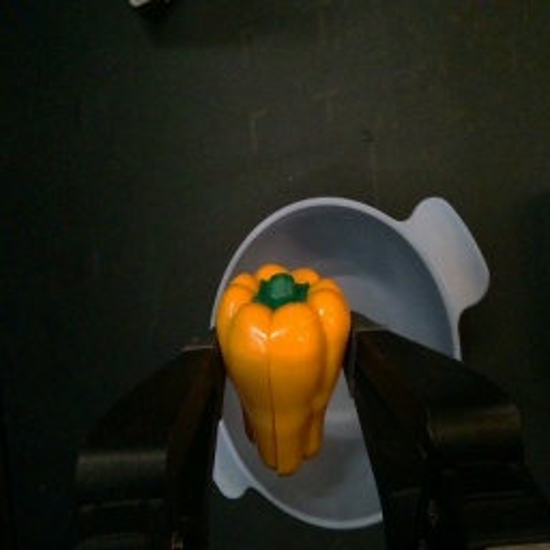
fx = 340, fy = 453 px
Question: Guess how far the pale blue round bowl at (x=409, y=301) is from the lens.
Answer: 167mm from the camera.

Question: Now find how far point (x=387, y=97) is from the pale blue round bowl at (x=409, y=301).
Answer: Roughly 84mm.

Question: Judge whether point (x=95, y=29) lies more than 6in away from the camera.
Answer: Yes.

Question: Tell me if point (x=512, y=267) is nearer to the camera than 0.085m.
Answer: No.

